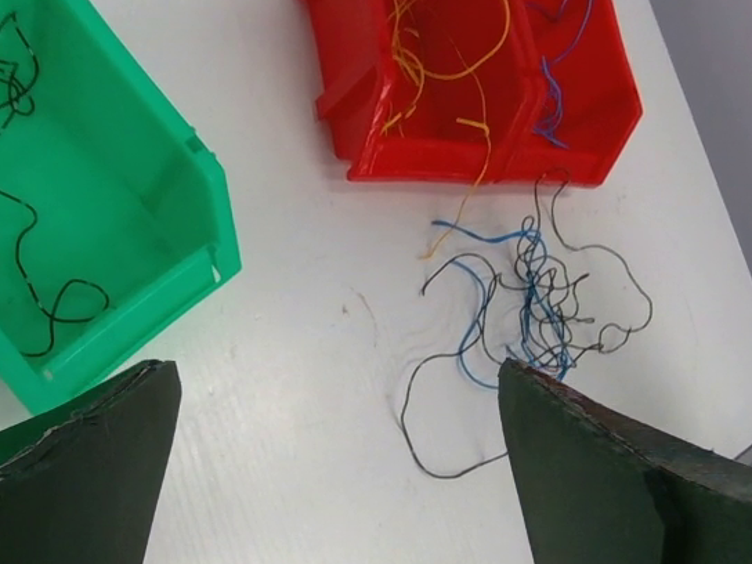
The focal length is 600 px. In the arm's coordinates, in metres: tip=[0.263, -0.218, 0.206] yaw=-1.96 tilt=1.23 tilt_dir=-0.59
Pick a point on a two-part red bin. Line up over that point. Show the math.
Two-part red bin: at (443, 152)
Going straight down, the gripper lands at: (156, 429)
Gap right in the picture: about 0.150 m
Gap up in the picture: about 0.177 m
Picture right, in the arm's axes = (cos(yaw), sin(yaw)) = (cos(-1.96), sin(-1.96)) = (-0.379, -0.925)
Picture up, in the arm's axes = (-sin(yaw), cos(yaw)) = (0.925, -0.379)
Move = gap right * picture right + gap up * picture up = 0.150 * (-0.379, -0.925) + 0.177 * (0.925, -0.379) = (0.107, -0.206) m
New position = tip + move = (0.263, -0.218) + (0.107, -0.206) = (0.370, -0.424) m
Distance to move = sqrt(0.107^2 + (-0.206)^2) = 0.232 m
Lined up before the move (within 0.02 m)? 0.232 >= 0.02, so no
